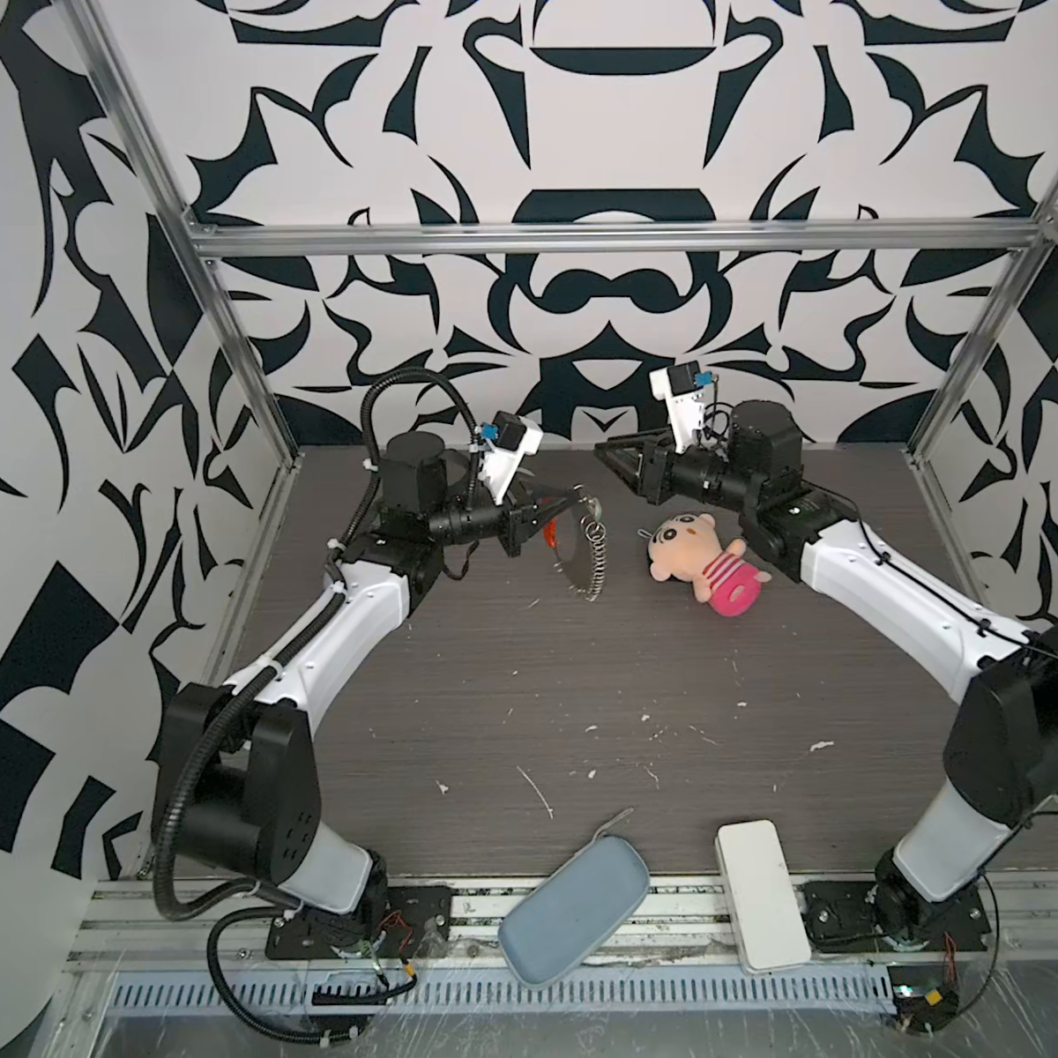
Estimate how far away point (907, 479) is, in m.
1.235
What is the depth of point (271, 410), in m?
1.187
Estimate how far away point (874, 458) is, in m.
1.267
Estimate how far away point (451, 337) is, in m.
1.110
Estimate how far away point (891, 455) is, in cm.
126.6
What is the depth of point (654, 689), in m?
0.941
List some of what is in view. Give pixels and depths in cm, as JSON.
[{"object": "pink plush doll", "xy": [685, 547], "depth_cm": 100.4}]
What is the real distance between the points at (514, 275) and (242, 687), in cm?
75.9
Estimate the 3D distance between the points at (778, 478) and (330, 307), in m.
0.779
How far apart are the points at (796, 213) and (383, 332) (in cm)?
66.1
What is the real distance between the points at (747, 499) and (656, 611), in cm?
39.0
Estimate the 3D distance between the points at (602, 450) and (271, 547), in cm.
67.2
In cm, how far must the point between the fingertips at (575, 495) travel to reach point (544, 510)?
4.1
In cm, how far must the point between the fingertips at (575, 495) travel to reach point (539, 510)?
4.6
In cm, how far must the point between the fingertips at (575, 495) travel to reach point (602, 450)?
6.1
